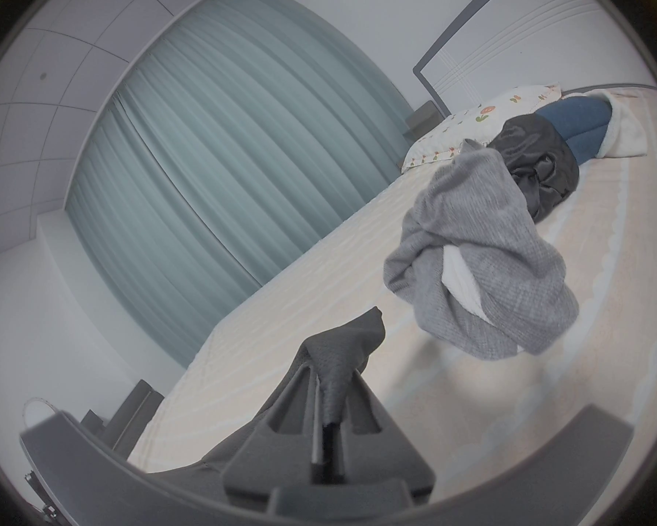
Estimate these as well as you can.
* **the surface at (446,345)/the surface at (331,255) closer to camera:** surface at (446,345)
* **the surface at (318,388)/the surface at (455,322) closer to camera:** surface at (318,388)
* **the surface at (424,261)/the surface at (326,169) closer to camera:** surface at (424,261)
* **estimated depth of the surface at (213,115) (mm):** 1005
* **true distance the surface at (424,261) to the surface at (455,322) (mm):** 83
